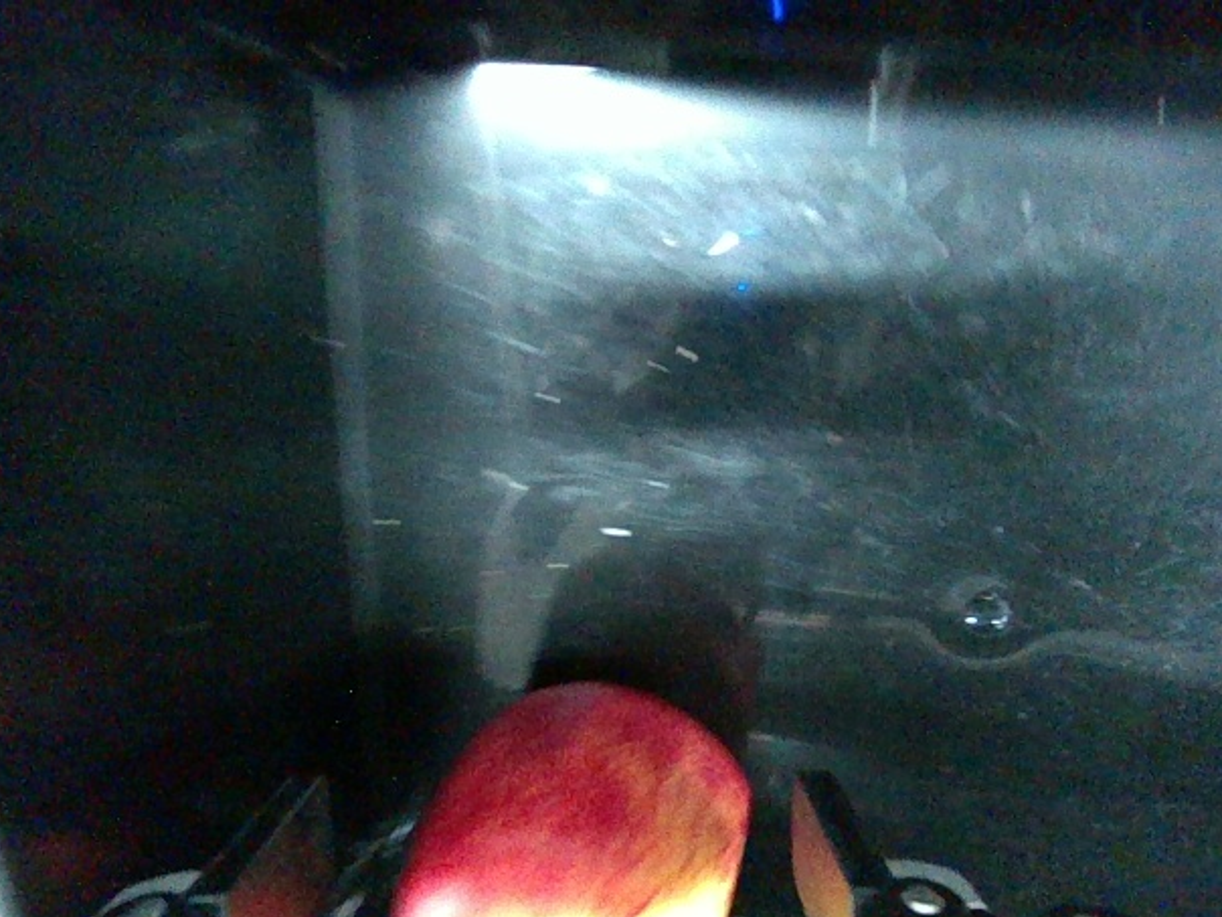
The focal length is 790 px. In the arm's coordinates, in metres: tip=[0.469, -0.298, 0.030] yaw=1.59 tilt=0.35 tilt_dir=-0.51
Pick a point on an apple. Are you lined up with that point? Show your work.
Apple: at (579, 802)
Where the gripper would land: (566, 791)
Gap right in the image: about 0.006 m
Gap up in the image: about 0.009 m
Image right, in the arm's axes = (cos(yaw), sin(yaw)) = (cos(1.59), sin(1.59)) = (-0.019, 1.000)
Image up, in the arm's axes = (-sin(yaw), cos(yaw)) = (-1.000, -0.019)
Move = gap right * image right + gap up * image up = 0.006 * (-0.019, 1.000) + 0.009 * (-1.000, -0.019) = (-0.009, 0.006) m
Goal = tip + move = (0.469, -0.298) + (-0.009, 0.006) = (0.460, -0.292) m
Length of the move = sqrt((-0.009)^2 + 0.006^2) = 0.011 m
Lined up (within 0.02 m)? 0.011 < 0.02, so yes
